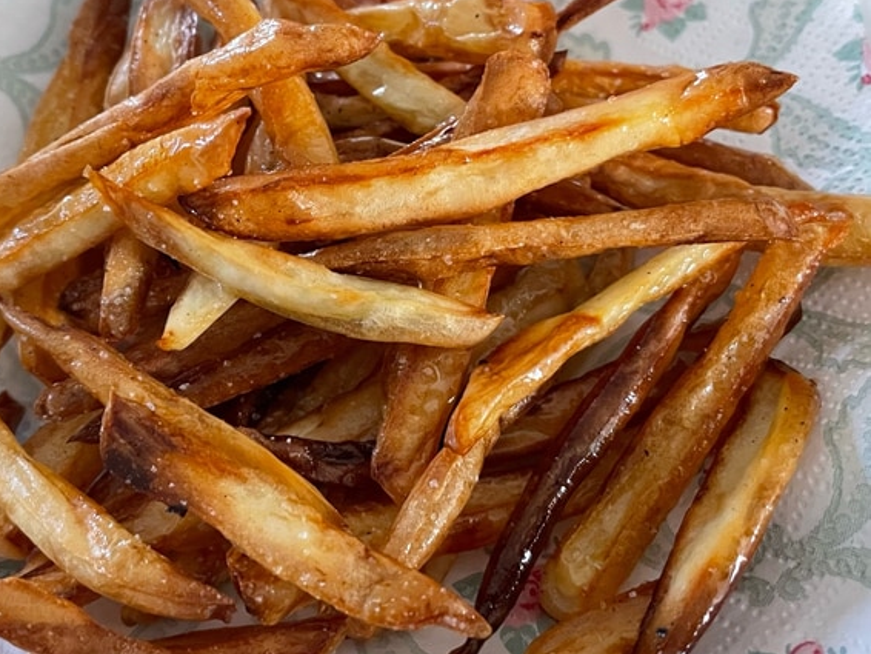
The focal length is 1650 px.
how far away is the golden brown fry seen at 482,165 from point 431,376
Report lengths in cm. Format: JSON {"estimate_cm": 2.6}
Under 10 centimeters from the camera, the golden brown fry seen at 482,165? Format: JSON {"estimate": false}
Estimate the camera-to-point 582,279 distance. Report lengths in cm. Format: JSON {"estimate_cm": 22.0}
